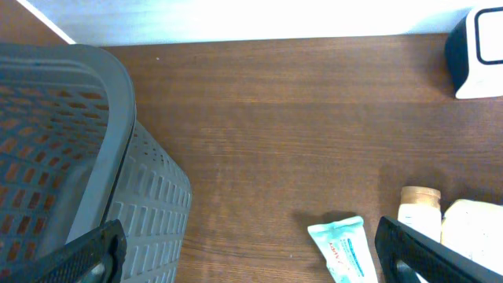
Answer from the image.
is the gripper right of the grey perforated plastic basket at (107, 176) Yes.
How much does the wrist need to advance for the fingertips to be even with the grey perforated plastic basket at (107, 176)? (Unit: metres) 0.068 metres.
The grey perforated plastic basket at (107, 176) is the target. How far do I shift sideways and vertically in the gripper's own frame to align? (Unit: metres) 0.095 metres left and 0.021 metres down.
